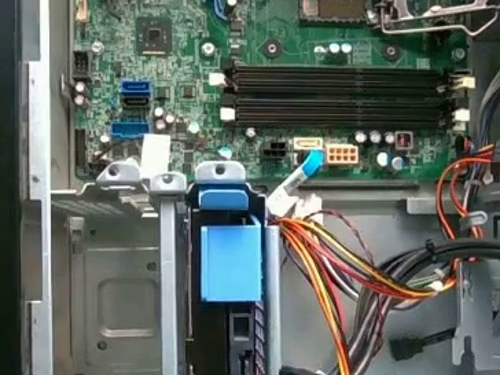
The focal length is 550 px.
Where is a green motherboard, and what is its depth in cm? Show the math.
Position in the image: (154, 26)
Edges: (74, 40), (464, 40)
Apparent span = 464 - 74 = 390 px
Actual span ≈ 24.4 cm
Depth = focal length * actual span / apparent span = 550 * 24.4 / 390 = 34.4 cm
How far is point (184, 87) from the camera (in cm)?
32.9
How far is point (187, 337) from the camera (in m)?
0.192
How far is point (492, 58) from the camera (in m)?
0.355
